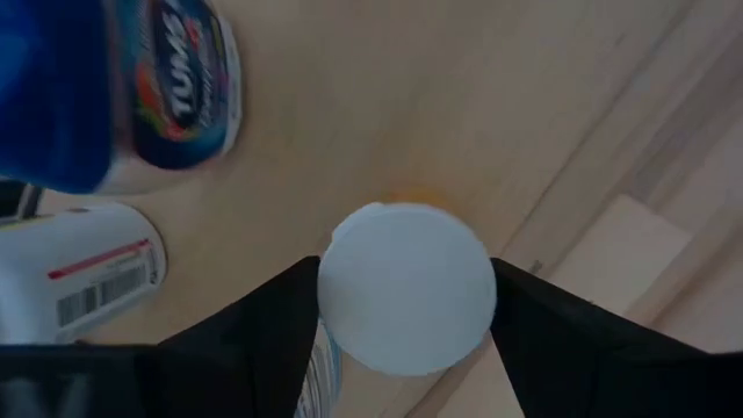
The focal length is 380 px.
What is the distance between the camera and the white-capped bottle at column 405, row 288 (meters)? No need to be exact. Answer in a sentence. The camera sees the white-capped bottle at column 405, row 288 at a depth of 0.09 m.
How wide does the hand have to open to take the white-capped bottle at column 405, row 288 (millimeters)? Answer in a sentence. Edge to edge, the white-capped bottle at column 405, row 288 spans 43 mm.
